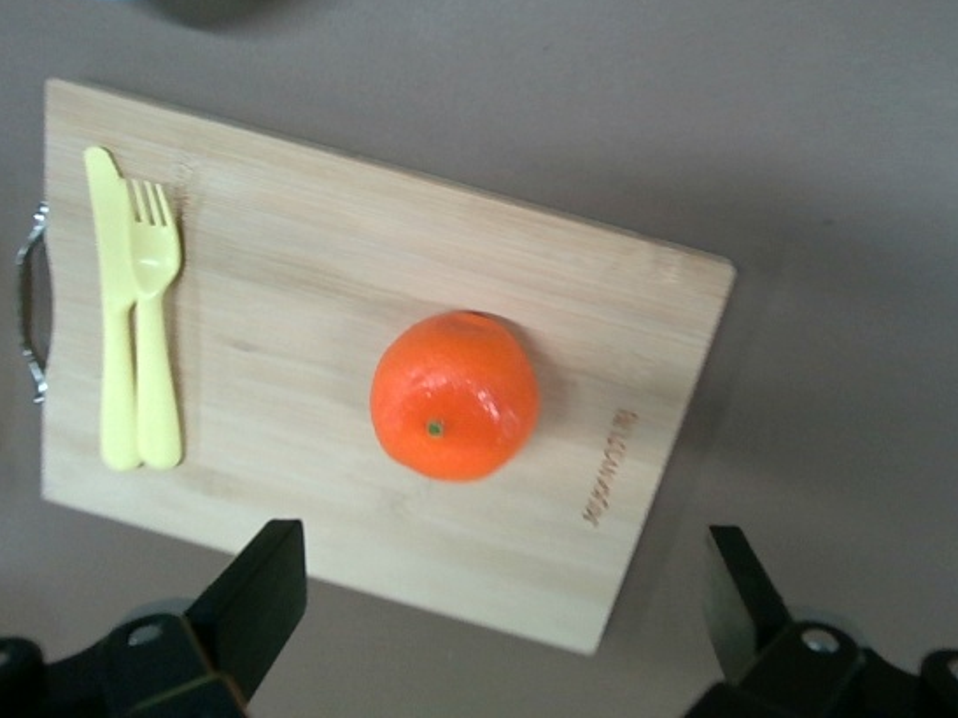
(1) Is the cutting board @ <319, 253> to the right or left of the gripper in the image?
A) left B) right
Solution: A
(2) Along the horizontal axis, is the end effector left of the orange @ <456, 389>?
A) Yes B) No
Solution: B
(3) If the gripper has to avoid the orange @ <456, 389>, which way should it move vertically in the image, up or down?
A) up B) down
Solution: B
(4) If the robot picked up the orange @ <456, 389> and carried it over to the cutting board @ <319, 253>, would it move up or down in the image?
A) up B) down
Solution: A
